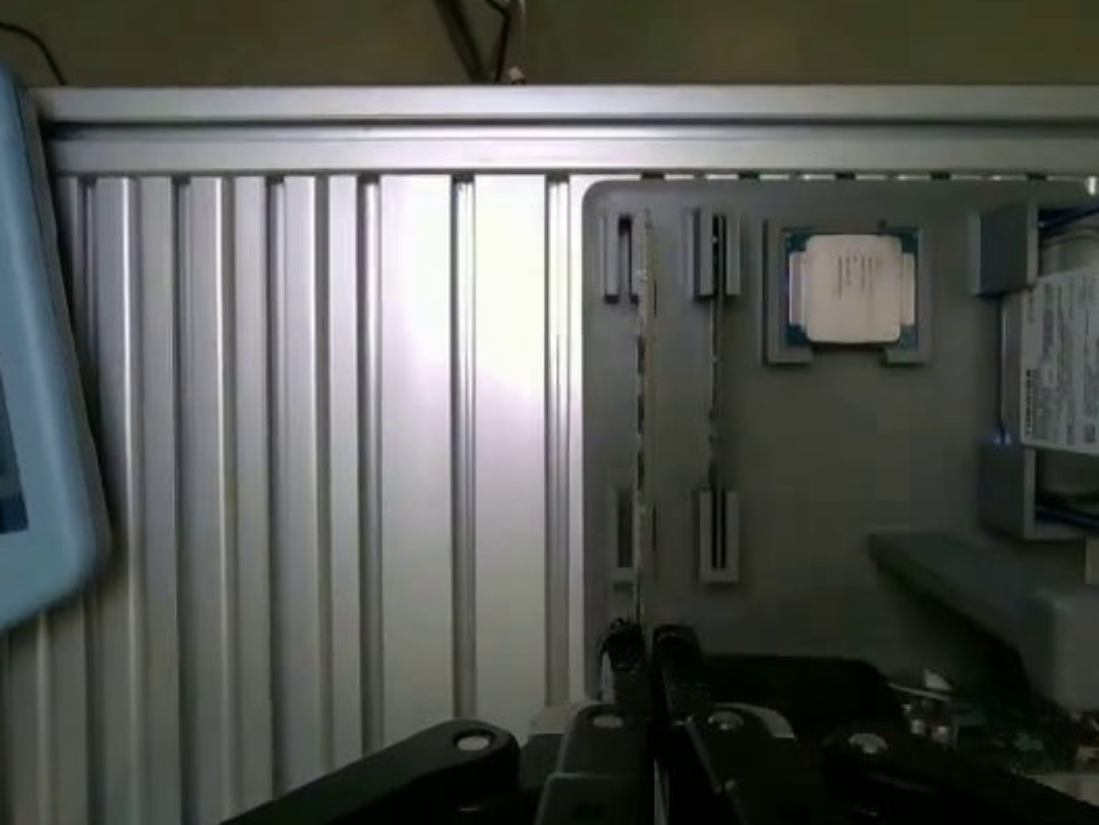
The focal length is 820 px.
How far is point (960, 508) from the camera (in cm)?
33.1
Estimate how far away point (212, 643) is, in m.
0.344
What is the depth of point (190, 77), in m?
1.191
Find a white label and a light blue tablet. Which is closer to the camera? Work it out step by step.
White label: pixel (1087, 318), depth ≈ 26.6 cm
Light blue tablet: pixel (7, 493), depth ≈ 30.7 cm
Depths: 26.6 < 30.7
Closer to the camera: white label
